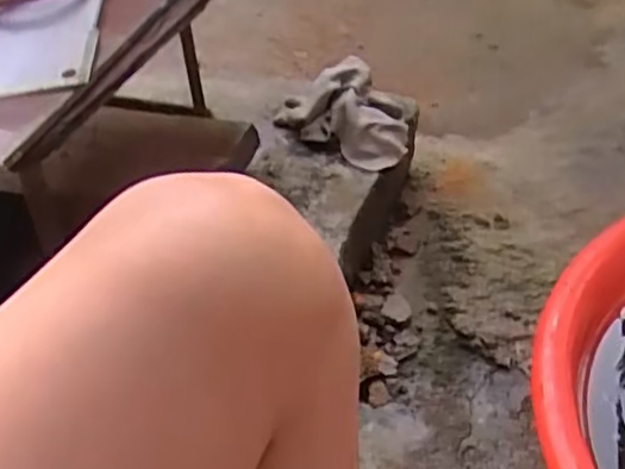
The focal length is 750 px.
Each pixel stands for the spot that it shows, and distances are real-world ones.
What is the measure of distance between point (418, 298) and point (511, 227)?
0.245 m

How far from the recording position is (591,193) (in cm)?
112.5

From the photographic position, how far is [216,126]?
88.8 centimetres

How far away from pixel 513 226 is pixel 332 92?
340mm

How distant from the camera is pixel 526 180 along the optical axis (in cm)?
114.8

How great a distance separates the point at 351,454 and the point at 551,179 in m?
0.866

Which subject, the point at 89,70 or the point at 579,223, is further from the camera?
the point at 579,223

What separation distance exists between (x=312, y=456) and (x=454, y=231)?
2.364 ft

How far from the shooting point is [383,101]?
972 mm

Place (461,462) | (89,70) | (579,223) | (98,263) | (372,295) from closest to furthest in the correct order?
1. (98,263)
2. (89,70)
3. (461,462)
4. (372,295)
5. (579,223)

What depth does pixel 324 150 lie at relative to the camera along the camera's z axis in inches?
37.41

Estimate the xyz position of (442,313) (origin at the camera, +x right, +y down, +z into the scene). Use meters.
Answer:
(0.156, 0.095, 0.895)

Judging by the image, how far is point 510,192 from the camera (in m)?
1.123

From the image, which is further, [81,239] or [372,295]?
[372,295]

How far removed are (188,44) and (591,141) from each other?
74.4 centimetres

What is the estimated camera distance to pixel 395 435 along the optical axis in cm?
74.5

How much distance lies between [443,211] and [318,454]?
2.438 feet

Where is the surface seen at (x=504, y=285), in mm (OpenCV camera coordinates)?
(248, 66, 961)

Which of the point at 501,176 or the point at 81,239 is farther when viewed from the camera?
the point at 501,176

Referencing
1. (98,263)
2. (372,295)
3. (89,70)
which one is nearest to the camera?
(98,263)

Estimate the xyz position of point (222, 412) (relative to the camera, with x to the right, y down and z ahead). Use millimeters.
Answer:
(-34, 68, 286)

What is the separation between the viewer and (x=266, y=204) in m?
0.295

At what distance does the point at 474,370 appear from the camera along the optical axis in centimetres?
84.2
